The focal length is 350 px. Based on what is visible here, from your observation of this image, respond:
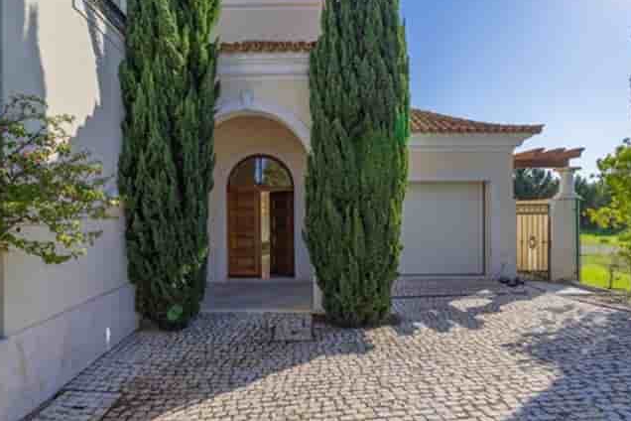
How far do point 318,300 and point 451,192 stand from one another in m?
6.03

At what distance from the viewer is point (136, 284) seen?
21.3ft

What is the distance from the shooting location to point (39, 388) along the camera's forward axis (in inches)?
163

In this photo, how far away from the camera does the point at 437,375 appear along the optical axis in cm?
468

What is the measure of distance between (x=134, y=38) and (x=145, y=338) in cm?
525

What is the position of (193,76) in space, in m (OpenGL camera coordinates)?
(-2.24, 2.46, -6.55)

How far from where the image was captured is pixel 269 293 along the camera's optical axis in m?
9.19

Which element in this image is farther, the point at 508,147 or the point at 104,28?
the point at 508,147

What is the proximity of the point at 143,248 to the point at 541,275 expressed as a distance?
452 inches

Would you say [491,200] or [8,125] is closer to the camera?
[8,125]

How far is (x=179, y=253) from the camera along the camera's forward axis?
6.29 meters

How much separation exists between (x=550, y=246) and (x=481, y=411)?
8875 mm

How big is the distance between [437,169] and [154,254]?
8.15 m

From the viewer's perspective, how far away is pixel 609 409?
3.78 m

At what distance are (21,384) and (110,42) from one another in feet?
17.5

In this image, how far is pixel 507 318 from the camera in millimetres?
7134

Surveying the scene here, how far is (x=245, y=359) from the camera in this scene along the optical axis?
5315mm

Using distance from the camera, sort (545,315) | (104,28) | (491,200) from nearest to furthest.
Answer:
(104,28), (545,315), (491,200)

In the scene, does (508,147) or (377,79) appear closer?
(377,79)

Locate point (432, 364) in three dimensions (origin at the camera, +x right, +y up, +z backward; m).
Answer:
(1.68, -2.23, -5.02)

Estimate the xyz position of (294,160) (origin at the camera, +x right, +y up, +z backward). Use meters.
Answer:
(-0.65, 1.53, -10.79)

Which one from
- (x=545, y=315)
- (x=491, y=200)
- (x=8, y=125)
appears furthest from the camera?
(x=491, y=200)

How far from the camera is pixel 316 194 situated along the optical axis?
22.1 ft
